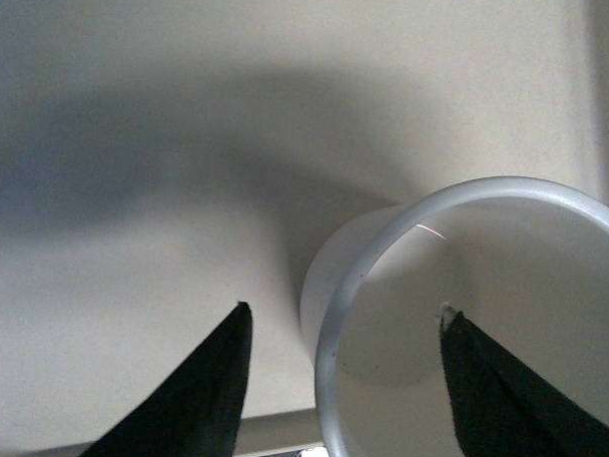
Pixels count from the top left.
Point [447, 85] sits 17.0 centimetres from the camera.
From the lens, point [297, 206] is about 16.0 centimetres away.
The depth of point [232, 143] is 15.8 centimetres.
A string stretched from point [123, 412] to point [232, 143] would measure 11.1 centimetres.
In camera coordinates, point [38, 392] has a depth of 14.7 centimetres.
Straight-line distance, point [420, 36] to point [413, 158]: 5.3 centimetres.
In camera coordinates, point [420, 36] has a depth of 16.9 centimetres.
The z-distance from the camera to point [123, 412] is 15.0 centimetres.
